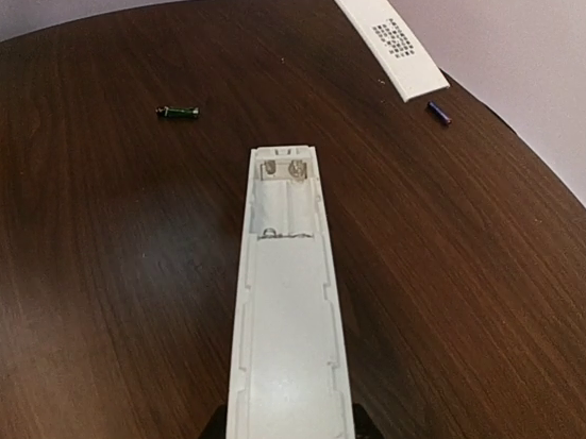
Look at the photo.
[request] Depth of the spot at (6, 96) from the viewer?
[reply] 32.6 cm from the camera.
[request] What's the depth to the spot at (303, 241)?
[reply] It's roughly 11.4 cm from the lens.
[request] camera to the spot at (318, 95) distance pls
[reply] Its depth is about 41.3 cm.
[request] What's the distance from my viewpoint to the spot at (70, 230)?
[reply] Depth: 24.2 cm.
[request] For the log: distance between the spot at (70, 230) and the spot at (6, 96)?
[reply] About 25.4 cm.
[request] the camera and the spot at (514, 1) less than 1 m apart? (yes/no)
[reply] Yes.
